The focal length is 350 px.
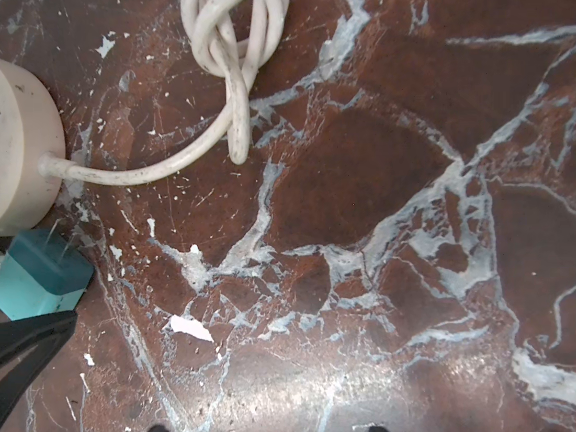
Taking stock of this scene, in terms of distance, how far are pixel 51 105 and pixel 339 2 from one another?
0.17 m

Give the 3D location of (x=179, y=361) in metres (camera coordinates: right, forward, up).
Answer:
(-0.063, 0.196, -0.079)

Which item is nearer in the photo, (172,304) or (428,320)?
(428,320)

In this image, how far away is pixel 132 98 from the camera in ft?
0.65

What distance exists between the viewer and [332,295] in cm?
17.9

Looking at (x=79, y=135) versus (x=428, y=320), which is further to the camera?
(x=79, y=135)

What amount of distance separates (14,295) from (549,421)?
10.86 inches

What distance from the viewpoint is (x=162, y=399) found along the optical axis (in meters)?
0.20

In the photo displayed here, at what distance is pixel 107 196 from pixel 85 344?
3.48 inches

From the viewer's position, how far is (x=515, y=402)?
164 mm

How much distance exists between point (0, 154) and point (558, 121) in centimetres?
27.1

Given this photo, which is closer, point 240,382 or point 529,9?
point 529,9

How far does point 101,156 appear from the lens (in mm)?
204

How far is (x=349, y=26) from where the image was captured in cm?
17.7

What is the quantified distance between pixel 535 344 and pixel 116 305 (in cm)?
21.7

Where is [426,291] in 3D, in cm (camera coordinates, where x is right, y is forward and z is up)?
(6.5, 17.1, -3.4)

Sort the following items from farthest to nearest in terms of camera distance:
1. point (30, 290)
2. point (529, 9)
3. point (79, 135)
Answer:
point (79, 135) → point (30, 290) → point (529, 9)

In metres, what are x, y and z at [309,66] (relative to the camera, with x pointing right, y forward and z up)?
(0.010, 0.180, 0.068)

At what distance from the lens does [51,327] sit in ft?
0.51

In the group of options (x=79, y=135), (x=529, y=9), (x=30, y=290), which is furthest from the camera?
(x=79, y=135)

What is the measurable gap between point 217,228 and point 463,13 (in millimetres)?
148

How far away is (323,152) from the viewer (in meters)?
0.18

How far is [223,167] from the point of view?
0.19 metres
